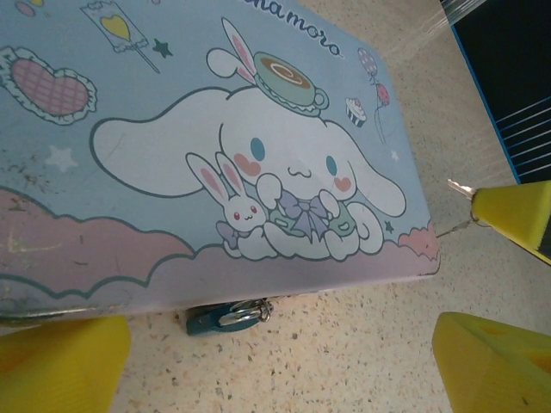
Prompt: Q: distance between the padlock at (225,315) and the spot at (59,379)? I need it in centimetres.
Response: 7.7

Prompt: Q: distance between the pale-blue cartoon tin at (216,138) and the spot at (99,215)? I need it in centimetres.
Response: 4.0

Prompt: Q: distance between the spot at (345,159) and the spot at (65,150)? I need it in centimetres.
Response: 9.8

